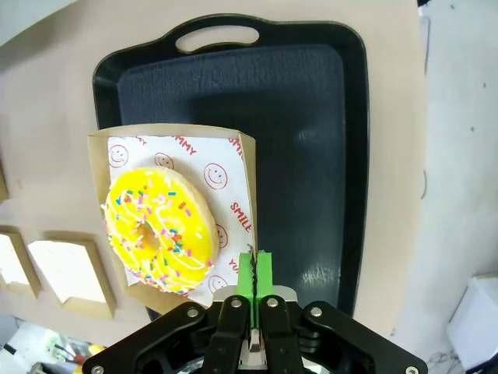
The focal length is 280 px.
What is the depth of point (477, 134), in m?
0.90
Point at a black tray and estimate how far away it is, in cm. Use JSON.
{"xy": [312, 117], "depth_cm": 27.8}
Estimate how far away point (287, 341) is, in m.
0.08
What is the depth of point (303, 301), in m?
0.36
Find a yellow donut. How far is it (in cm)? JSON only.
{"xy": [159, 230], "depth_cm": 15.4}
